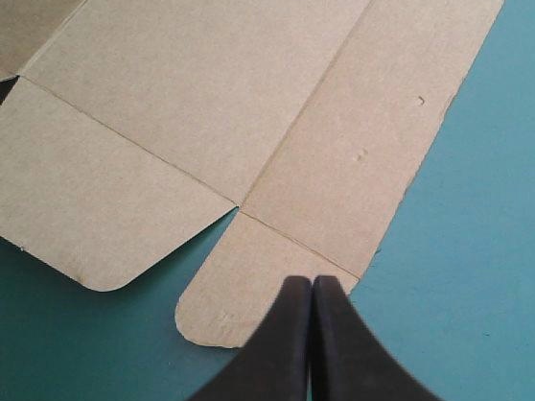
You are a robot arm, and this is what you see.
what sideways move puts the gripper in line with the box located at (x=241, y=121)?
Answer:
Left by 4.9 cm
How far to go forward till I'm level with the box located at (x=241, y=121)?
Answer:
23.6 cm
